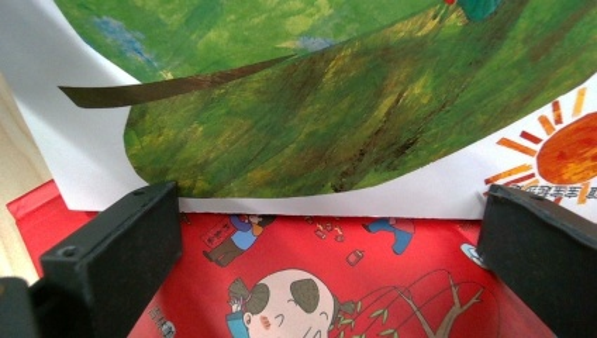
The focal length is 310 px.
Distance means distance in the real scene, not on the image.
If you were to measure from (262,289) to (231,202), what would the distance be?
0.028 metres

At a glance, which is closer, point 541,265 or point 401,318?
point 541,265

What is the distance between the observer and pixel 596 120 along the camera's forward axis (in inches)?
2.82

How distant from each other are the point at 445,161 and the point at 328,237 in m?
0.041

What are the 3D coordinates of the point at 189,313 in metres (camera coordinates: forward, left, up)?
(0.085, 0.030, -0.041)

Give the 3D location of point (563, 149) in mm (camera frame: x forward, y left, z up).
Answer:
(75, -66, 5)

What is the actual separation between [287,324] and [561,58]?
0.308 feet

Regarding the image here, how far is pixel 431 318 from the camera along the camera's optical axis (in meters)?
0.084

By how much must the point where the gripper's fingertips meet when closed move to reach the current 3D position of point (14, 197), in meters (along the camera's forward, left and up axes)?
(0.004, 0.118, -0.005)

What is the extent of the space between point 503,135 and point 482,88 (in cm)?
1.4

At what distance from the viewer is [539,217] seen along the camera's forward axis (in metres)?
0.063

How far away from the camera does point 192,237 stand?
9.7 cm

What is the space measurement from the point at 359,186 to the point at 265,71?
0.040 m

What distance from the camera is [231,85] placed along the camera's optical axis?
80 millimetres

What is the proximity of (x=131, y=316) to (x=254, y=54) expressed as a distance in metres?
0.065

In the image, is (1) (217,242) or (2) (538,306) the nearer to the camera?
(2) (538,306)

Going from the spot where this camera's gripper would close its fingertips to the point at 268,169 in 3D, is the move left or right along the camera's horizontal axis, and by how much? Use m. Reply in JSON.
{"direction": "left", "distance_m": 0.017}

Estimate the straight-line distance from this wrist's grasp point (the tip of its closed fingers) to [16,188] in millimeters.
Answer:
119

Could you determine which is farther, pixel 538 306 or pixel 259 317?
pixel 259 317

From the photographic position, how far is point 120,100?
75 millimetres

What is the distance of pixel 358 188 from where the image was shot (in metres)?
0.084

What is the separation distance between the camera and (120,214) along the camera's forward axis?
0.064m

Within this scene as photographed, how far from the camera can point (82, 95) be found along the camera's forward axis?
7.6 centimetres

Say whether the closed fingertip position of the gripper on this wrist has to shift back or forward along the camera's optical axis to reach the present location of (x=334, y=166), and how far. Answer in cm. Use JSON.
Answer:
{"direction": "back", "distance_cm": 2.5}

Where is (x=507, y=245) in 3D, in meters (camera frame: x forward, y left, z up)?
(0.073, -0.050, -0.018)
